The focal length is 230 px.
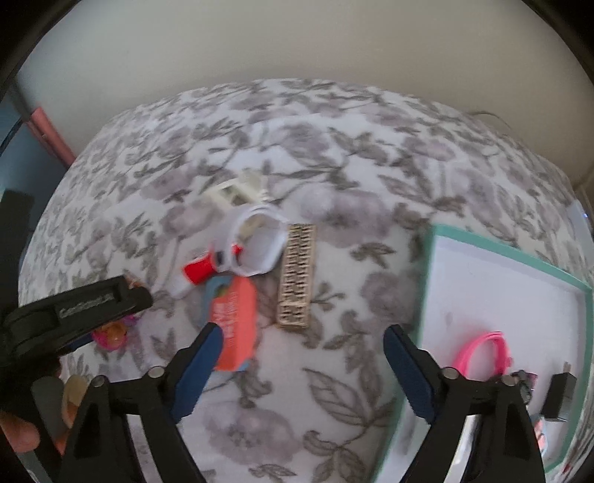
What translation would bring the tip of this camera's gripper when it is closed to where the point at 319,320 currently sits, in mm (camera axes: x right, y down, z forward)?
(13, 7, 36)

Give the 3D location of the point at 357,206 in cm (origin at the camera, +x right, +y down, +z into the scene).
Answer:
(4.8, -4.6, 18.5)

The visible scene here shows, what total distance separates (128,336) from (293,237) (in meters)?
0.19

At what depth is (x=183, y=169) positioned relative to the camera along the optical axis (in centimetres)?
22.8

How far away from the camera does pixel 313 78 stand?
0.32 meters

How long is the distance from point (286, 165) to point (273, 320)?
154 millimetres

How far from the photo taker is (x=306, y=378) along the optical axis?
0.15 metres

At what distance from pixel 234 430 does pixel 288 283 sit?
0.410 ft

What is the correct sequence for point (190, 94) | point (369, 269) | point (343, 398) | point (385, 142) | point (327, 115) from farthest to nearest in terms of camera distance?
point (190, 94), point (327, 115), point (385, 142), point (369, 269), point (343, 398)

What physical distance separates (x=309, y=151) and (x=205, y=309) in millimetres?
190

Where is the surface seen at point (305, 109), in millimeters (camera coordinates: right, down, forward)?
(6, -212, 268)

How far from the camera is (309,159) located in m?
0.23

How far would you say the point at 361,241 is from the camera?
0.607ft

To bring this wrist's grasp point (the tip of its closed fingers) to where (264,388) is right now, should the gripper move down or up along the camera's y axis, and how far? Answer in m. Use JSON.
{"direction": "down", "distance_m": 0.057}

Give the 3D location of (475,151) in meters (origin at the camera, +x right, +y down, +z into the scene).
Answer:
(0.238, -0.150, 0.218)

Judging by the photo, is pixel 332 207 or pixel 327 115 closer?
pixel 332 207

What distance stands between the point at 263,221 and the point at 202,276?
0.219 feet

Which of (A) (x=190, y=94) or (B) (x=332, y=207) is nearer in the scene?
(B) (x=332, y=207)

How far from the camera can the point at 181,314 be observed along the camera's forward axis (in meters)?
0.17

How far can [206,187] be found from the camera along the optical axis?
22.6cm

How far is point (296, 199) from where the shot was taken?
0.20m

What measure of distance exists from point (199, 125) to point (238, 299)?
11.76 inches

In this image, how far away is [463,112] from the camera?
0.902 feet

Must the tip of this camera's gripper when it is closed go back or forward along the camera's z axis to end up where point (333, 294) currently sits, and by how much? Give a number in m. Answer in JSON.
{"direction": "forward", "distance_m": 0.042}

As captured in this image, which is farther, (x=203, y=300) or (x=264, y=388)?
(x=203, y=300)

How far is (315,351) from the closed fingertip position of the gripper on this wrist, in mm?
40

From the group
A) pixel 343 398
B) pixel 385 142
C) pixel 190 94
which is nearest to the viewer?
pixel 343 398
